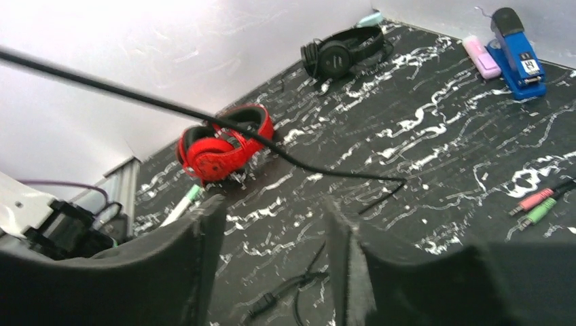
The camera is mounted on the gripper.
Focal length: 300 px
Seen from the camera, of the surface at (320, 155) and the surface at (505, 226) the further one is the surface at (320, 155).
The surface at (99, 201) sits 0.71 metres from the camera.
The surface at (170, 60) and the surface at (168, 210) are 0.35 metres apart.
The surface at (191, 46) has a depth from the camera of 0.67 metres.
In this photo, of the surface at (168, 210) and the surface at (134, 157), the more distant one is the surface at (134, 157).
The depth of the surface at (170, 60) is 0.67 metres.
